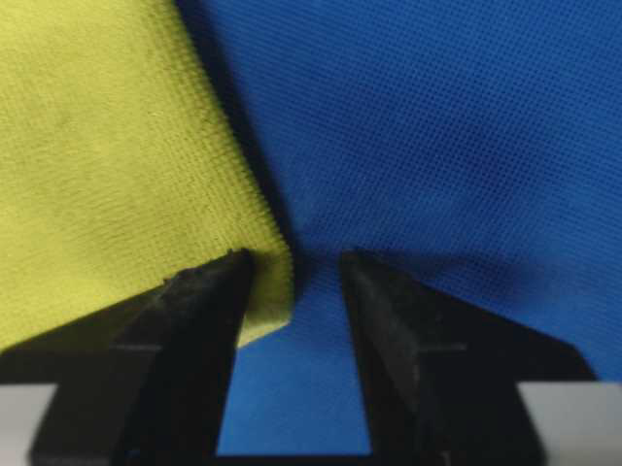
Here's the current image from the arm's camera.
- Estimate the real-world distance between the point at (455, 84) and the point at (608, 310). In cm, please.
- About 6.5cm.
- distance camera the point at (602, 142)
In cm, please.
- About 14.1cm.
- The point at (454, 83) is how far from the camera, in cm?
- About 14.1cm.
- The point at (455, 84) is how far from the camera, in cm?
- About 14.1cm.
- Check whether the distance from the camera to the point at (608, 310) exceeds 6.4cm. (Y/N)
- Y.
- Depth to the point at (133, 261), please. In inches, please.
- About 6.6in.
